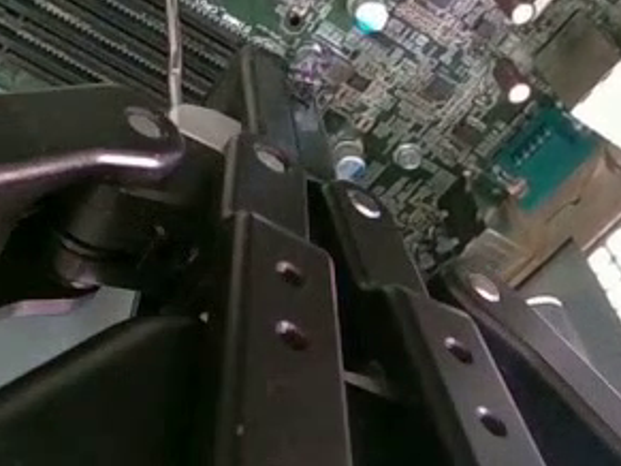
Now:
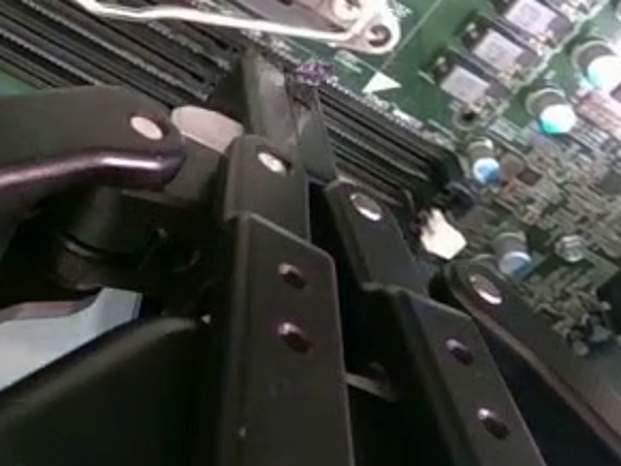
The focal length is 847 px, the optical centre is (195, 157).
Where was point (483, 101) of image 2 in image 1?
[304, 3]
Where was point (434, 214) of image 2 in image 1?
hidden
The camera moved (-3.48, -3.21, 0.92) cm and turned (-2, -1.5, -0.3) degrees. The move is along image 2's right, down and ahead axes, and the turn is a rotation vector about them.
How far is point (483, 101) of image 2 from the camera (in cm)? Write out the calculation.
Same point in image 1: (304, 3)
Lens distortion: small
With the camera's turn undone = (304, 3) rotated by (2, 1.5, 0.3) degrees = (328, -28)
Parallax in x = 328 − 483 = -155 px
Pixels from centre = 328 − 195 = 133 px
Depth = (focal length × move right − pixels from centre × move ahead) / parallax = (847 × (-3.48) − 133 × 0.92) / (-155) = (-2947.56 − 122.36) / (-155) = -3069.92 / (-155) = 19.8 cm
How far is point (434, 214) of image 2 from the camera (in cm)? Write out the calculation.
Same point in image 1: hidden, so can't triangulate
Estimated depth ≈ 20.2 cm
